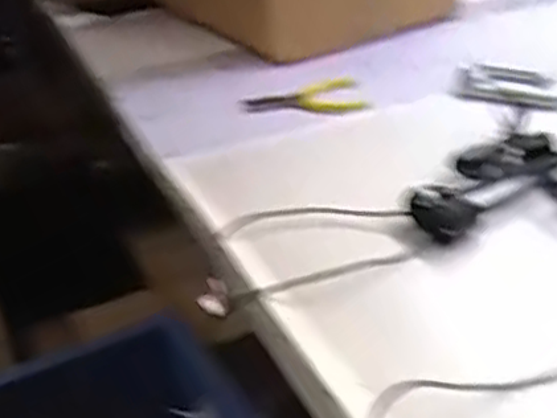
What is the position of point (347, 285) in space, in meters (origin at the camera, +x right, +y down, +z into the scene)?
(0.044, 0.049, 0.538)

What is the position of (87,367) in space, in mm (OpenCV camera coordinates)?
(-200, 167, 902)

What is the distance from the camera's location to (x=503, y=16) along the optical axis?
0.995 m

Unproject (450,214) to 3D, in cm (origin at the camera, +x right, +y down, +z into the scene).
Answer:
(11.8, 0.4, 57.4)

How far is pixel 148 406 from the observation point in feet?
3.123

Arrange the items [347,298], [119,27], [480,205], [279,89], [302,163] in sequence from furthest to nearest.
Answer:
1. [119,27]
2. [279,89]
3. [302,163]
4. [480,205]
5. [347,298]

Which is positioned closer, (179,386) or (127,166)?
(179,386)

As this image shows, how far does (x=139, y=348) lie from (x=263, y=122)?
295 mm

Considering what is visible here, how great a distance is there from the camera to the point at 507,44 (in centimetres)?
96.0

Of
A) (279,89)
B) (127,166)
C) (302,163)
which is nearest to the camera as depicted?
(302,163)

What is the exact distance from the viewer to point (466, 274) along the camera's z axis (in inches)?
22.09

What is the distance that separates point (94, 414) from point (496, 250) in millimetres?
530

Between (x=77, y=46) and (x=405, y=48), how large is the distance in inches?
19.23

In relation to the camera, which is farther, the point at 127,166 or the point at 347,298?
the point at 127,166

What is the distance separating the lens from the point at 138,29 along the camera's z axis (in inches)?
51.15

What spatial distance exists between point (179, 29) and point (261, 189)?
0.618 m

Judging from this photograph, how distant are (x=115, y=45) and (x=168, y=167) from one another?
0.566 meters

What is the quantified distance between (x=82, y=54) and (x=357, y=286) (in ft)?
2.588

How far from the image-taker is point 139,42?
1.274 metres

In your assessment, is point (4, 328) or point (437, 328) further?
point (4, 328)

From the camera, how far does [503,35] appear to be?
969 mm

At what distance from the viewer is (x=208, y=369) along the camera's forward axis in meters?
0.959

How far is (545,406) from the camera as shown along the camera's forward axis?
1.368 ft
